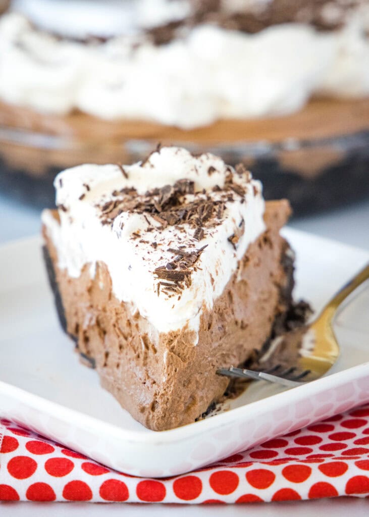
The whipped cream topping at (152, 234) — depth? Give it in inches. Roughly is fine. Reply in plain English.
=> It's about 15 in away.
How broad is the whipped cream topping at (152, 234)? Give it in inches. Roughly is fine. Reply in plain English.
=> Looks like 3 in.
